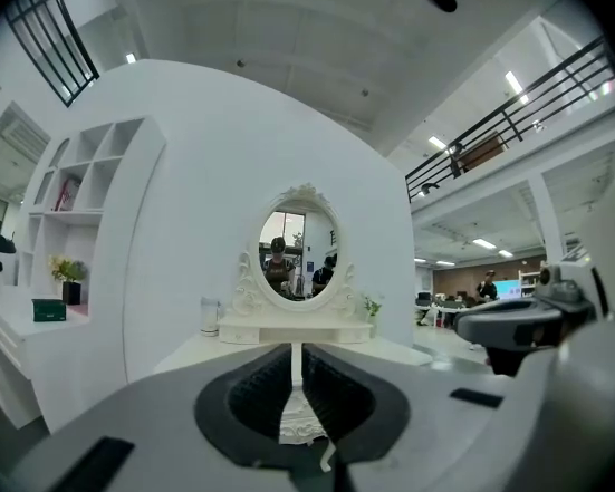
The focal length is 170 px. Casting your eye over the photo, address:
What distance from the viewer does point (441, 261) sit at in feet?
17.065

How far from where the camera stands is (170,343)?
2.054ft

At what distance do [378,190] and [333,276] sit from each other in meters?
0.745

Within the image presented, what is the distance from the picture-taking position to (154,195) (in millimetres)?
765

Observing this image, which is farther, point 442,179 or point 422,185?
point 422,185

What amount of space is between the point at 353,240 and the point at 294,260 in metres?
0.383

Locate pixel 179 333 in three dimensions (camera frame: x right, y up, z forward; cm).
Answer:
(-65.2, -43.8, 65.3)

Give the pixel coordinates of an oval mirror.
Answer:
[297,251]

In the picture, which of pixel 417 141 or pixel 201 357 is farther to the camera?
pixel 417 141

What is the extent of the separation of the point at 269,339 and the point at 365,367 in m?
0.774

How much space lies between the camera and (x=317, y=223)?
0.982 metres

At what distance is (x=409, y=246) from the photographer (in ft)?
3.788

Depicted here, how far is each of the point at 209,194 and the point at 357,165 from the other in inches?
40.54

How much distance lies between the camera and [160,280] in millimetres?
685

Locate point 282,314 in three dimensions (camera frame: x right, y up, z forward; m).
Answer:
(-0.120, -0.339, 0.787)

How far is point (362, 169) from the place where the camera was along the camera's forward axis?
118.6 centimetres

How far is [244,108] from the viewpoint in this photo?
1.056 metres
